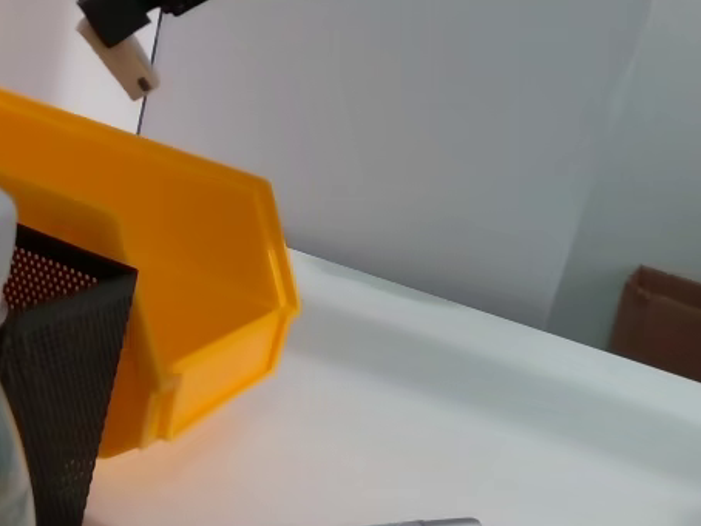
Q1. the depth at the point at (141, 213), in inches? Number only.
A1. 19.6

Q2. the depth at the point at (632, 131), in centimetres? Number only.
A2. 239.4

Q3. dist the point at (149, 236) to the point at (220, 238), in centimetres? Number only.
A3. 4.0

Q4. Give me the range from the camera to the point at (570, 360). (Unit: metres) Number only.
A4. 0.703

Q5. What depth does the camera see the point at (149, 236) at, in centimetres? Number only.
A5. 49.8

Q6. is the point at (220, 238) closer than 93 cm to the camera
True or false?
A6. True.

